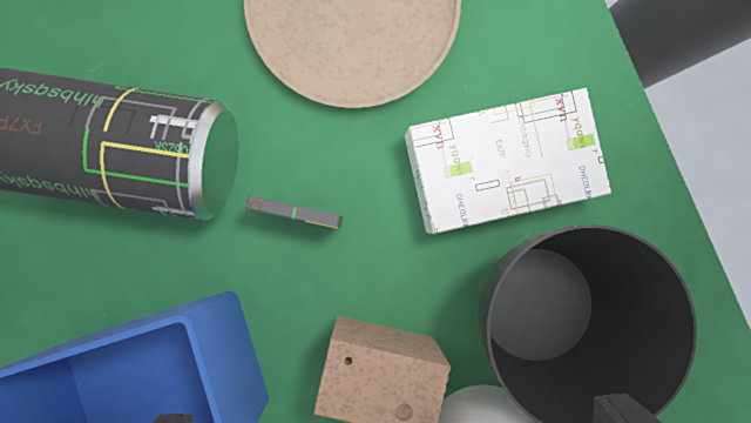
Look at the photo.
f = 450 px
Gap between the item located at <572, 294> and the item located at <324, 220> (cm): 8
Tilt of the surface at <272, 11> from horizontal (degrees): 15
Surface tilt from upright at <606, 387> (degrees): 12
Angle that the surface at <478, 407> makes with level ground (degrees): 86
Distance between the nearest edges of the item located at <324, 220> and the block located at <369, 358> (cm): 5
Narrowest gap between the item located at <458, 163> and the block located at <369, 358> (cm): 6
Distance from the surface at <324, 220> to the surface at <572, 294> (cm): 16
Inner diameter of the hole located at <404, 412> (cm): 1
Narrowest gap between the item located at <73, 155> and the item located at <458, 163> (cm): 10
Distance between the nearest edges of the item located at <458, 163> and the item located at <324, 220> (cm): 5
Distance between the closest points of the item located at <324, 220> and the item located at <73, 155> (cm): 2
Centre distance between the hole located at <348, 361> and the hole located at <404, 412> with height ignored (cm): 4
